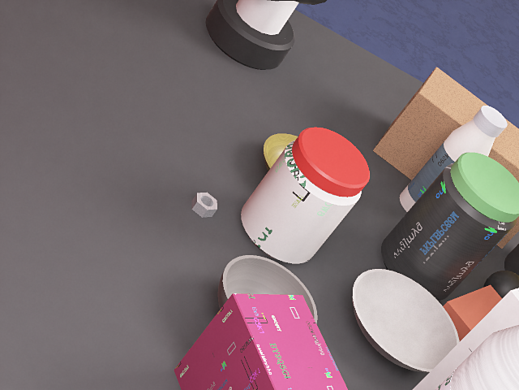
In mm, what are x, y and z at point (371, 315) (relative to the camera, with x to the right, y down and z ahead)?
(98, 105, 989)

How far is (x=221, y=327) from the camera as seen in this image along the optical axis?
2.581 ft

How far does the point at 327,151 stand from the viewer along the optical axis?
3.104 ft

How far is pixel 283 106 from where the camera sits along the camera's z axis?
3.813 ft

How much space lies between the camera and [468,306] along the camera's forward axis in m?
1.029

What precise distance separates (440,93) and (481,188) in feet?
0.674

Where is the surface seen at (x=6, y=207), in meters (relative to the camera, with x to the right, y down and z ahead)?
(-0.191, 0.009, 0.861)

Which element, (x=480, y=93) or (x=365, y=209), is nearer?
(x=365, y=209)

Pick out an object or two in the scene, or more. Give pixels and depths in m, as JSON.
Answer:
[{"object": "jar", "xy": [453, 224], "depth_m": 0.993}]

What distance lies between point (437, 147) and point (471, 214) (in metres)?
0.188

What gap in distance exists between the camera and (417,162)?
117.6cm

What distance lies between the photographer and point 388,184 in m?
1.160

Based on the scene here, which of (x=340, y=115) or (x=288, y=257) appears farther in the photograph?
(x=340, y=115)

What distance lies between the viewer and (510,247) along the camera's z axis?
119.7cm

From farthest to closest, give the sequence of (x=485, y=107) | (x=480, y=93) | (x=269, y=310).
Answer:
1. (x=480, y=93)
2. (x=485, y=107)
3. (x=269, y=310)

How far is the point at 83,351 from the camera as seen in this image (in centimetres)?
80.1

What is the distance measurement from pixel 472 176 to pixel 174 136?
0.268 m

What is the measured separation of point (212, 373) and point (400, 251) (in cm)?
30.0
